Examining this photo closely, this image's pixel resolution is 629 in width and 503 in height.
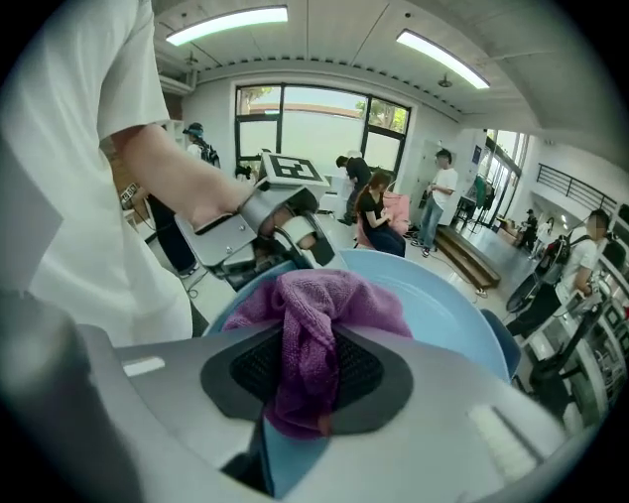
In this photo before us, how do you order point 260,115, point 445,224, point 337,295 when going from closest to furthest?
1. point 337,295
2. point 260,115
3. point 445,224

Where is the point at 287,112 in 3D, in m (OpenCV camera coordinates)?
(-0.537, -2.873, 2.396)

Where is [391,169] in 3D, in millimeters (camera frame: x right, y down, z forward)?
(1857, -1954, 3120)

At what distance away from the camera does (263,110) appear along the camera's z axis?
2.31 metres

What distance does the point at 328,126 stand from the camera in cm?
262.0

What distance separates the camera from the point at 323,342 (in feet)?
0.28

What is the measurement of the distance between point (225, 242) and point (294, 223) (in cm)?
6.2

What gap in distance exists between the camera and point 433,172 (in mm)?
2410

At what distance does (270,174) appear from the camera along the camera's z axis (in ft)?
0.41

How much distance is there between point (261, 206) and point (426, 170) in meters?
3.60

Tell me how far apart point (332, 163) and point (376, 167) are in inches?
41.04

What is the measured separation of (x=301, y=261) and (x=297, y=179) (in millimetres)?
79

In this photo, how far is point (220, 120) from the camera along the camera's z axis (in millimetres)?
2172

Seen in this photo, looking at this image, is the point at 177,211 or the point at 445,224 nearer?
the point at 177,211

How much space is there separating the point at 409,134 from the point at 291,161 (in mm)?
3978

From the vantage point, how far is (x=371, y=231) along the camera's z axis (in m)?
1.67

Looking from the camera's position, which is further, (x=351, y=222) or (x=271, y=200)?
(x=351, y=222)

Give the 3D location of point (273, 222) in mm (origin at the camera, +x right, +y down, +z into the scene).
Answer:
(-37, -26, 129)

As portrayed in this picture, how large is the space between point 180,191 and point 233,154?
11.838 feet

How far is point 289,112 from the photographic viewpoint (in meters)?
2.40

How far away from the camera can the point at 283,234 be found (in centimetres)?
13.1

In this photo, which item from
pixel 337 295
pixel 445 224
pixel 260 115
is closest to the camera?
pixel 337 295

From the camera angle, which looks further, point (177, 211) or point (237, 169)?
point (237, 169)
